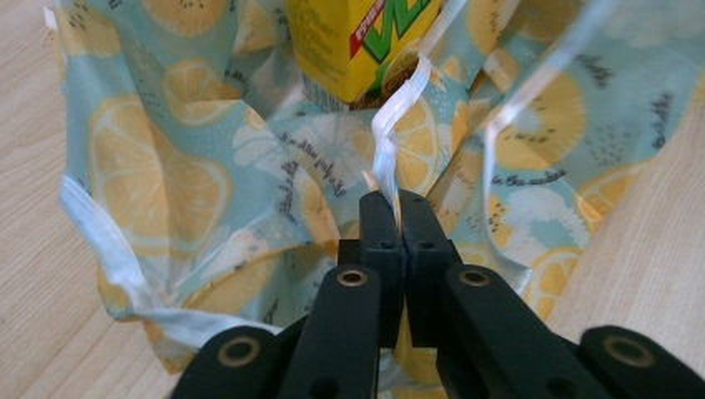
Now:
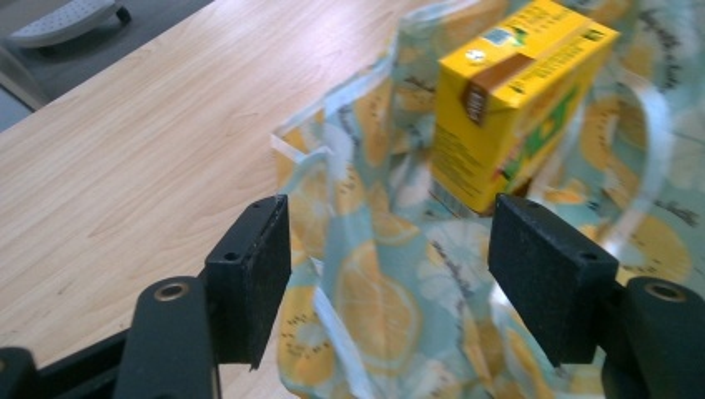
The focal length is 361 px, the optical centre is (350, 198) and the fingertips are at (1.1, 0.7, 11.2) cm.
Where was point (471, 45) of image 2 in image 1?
out of view
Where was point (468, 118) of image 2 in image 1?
out of view
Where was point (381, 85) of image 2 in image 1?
out of view
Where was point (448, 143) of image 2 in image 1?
[299, 12]
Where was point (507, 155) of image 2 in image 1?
[364, 19]
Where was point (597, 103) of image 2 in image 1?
out of view
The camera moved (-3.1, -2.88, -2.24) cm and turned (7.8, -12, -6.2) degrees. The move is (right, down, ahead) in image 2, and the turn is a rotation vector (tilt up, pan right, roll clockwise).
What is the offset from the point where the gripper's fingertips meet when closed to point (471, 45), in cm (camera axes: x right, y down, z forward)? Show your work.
Match in image 1: out of view, so can't triangulate
Depth by eye ≈ 15.1 cm
Right of the camera = (x − centre x) × depth / focal length = (471 − 350) × 15.1 / 361 = 5.1 cm
Down from the camera = (y − centre y) × depth / focal length = (45 − 198) × 15.1 / 361 = -6.4 cm
From the fingertips = (right, down, depth) − fingertips = (5.1, -6.4, 15.1) − (1.1, 0.7, 11.2) = (4.0, -7.1, 3.9) cm
Is that point where the fingertips would close? no
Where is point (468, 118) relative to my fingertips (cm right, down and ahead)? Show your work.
Match in image 1: out of view, so can't triangulate
Depth by eye ≈ 15.8 cm
Right of the camera = (x − centre x) × depth / focal length = (468 − 350) × 15.8 / 361 = 5.2 cm
Down from the camera = (y − centre y) × depth / focal length = (118 − 198) × 15.8 / 361 = -3.5 cm
From the fingertips = (right, down, depth) − fingertips = (5.2, -3.5, 15.8) − (1.1, 0.7, 11.2) = (4.1, -4.2, 4.6) cm
Is that point where the fingertips would close? no
